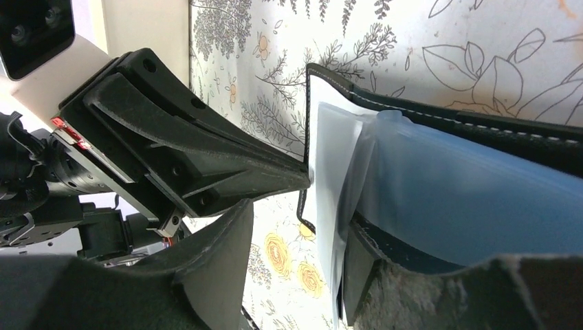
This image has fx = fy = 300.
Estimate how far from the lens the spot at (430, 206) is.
~4 inches.
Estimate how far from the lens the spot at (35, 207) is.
~8 inches.
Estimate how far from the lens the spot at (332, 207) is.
~6 inches.
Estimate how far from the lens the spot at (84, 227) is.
~18 inches.
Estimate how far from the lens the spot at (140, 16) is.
~11 inches.
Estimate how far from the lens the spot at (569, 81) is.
~3 inches.
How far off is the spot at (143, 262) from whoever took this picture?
~3 inches.
